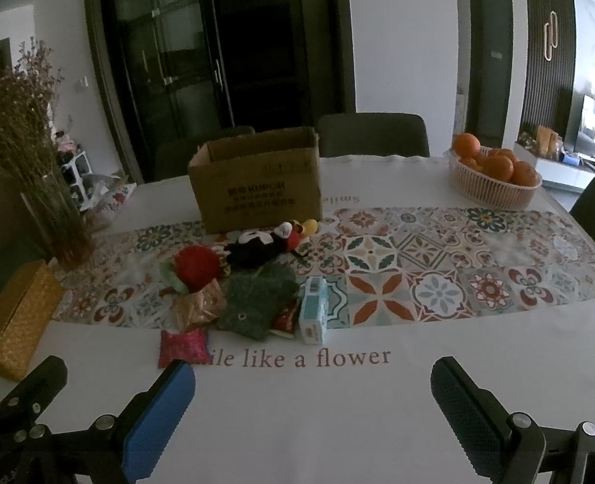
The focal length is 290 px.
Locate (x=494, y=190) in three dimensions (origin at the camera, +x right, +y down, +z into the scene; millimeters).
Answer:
(428, -128, 516)

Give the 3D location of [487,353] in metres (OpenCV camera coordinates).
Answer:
(0.246, 0.137, 0.289)

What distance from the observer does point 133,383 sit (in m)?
0.316

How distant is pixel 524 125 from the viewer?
195.5 centimetres

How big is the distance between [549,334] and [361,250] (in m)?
0.346

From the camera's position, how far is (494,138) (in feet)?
8.229

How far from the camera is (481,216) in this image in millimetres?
525

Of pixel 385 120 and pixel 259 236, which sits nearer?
pixel 259 236

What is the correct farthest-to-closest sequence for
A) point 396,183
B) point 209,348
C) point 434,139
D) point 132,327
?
1. point 434,139
2. point 396,183
3. point 132,327
4. point 209,348

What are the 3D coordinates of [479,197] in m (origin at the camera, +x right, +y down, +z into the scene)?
(0.416, -0.114, 0.560)

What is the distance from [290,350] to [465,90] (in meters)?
3.815

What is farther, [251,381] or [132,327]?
[132,327]

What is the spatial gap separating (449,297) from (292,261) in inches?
10.07

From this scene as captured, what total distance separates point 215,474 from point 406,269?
1.282ft

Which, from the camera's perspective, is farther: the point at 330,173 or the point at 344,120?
the point at 344,120

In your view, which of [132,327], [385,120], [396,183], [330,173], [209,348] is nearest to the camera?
[209,348]

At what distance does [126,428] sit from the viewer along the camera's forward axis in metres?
0.058

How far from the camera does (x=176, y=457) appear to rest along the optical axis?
0.776 feet

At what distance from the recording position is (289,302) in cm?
37.7

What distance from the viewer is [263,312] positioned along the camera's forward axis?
35.8 cm

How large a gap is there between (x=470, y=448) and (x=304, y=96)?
71.02 inches

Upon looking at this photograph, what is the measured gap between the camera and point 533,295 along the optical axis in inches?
13.49

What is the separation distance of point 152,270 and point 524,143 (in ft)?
9.600
